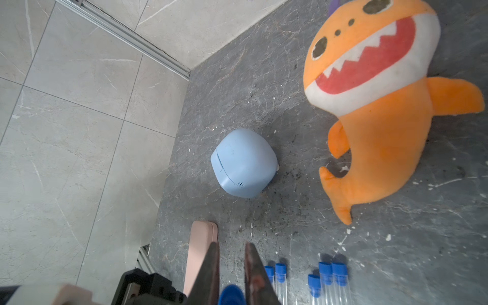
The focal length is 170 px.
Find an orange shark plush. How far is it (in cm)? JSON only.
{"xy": [366, 80], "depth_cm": 16.0}
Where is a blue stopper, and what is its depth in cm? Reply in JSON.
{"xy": [314, 280], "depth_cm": 21.5}
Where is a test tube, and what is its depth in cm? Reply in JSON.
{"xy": [280, 268], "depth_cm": 24.9}
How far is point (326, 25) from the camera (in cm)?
19.6
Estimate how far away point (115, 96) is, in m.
0.619
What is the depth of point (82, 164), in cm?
55.7
